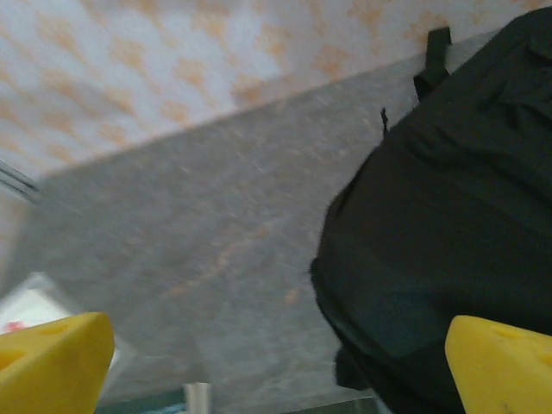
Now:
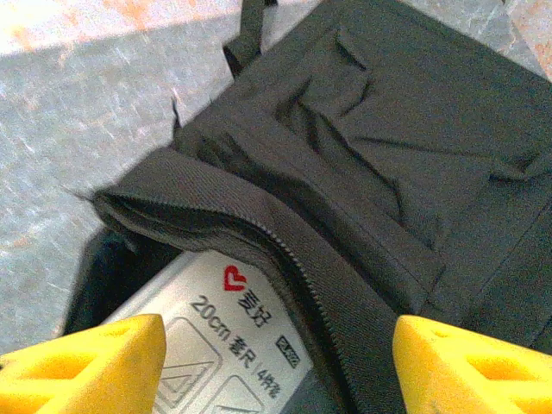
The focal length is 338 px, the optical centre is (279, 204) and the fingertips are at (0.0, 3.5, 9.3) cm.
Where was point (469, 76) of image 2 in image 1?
out of view
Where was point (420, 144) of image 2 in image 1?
out of view
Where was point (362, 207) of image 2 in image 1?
out of view
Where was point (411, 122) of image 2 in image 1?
out of view
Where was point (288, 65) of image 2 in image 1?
[481, 76]
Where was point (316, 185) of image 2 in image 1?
[521, 154]
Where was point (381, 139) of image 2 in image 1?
out of view
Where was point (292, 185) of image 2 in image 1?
[498, 157]
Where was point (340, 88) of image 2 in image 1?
[539, 82]
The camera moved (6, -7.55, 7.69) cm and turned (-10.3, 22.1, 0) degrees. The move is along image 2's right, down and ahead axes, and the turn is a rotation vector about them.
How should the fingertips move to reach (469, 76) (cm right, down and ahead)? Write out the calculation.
Same point in image 1: out of view, so can't triangulate
Estimated depth ≈ 26.8 cm
Right of the camera ≈ 15.3 cm
Down from the camera ≈ -10.3 cm
From the fingertips = (right, down, depth) - fingertips = (15.3, -10.3, 26.8) - (0.0, 3.5, 9.3) = (15.3, -13.8, 17.5) cm
Is that point where the fingertips would close? no
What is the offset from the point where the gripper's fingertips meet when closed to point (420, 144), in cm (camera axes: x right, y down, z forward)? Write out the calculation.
Same point in image 1: out of view, so can't triangulate
Estimated depth ≈ 24.2 cm
Right of the camera = (x - centre x) · depth / focal length = (420 - 279) · 24.2 / 338 = 10.1 cm
Down from the camera = (y - centre y) · depth / focal length = (144 - 204) · 24.2 / 338 = -4.3 cm
From the fingertips = (right, down, depth) - fingertips = (10.1, -4.3, 24.2) - (0.0, 3.5, 9.3) = (10.1, -7.8, 14.9) cm
Is that point where the fingertips would close? no
